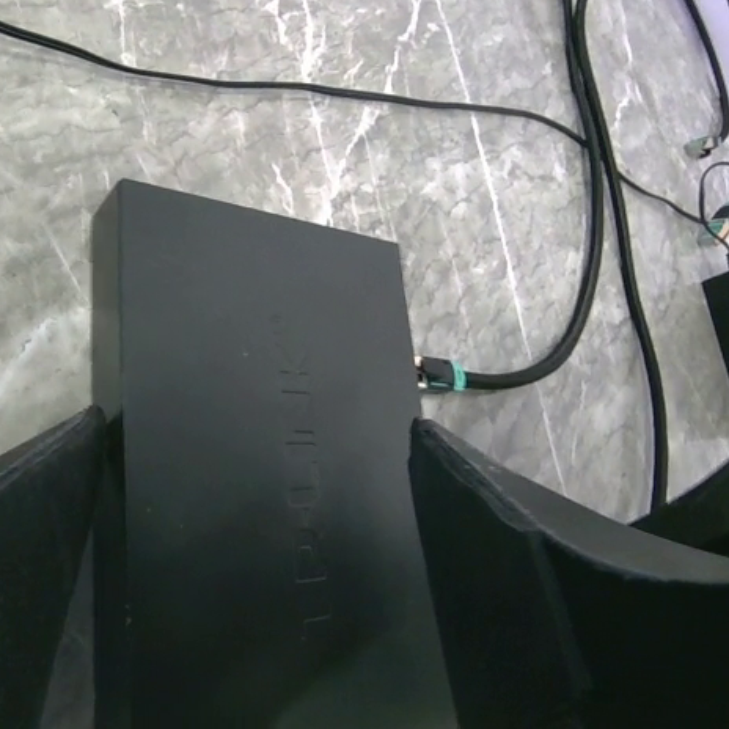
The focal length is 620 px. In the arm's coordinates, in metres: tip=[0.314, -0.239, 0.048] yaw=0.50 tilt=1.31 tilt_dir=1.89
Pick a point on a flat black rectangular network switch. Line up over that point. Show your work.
Flat black rectangular network switch: pixel (252, 337)
Where the gripper would land: (238, 436)
Error right in the picture ~ 0.002 m
Error up in the picture ~ 0.027 m
Picture right, in the arm's axes = (cos(yaw), sin(yaw)) = (cos(0.50), sin(0.50)) = (0.878, 0.479)
Picture up, in the arm's axes = (-sin(yaw), cos(yaw)) = (-0.479, 0.878)
Move = error right * picture right + error up * picture up = 0.002 * (0.878, 0.479) + 0.027 * (-0.479, 0.878) = (-0.011, 0.025) m
Goal = tip + move = (0.314, -0.239) + (-0.011, 0.025) = (0.303, -0.214) m
Length of the move = sqrt((-0.011)**2 + 0.025**2) = 0.027 m
Lined up to begin with (within 0.02 m)? 0.027 >= 0.02, so no
